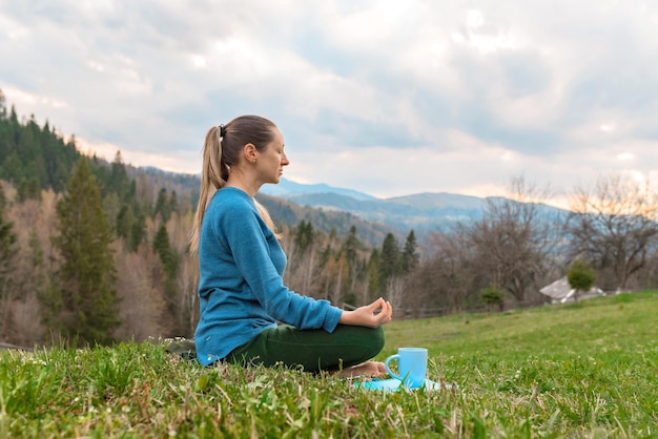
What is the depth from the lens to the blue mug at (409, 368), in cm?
349.4
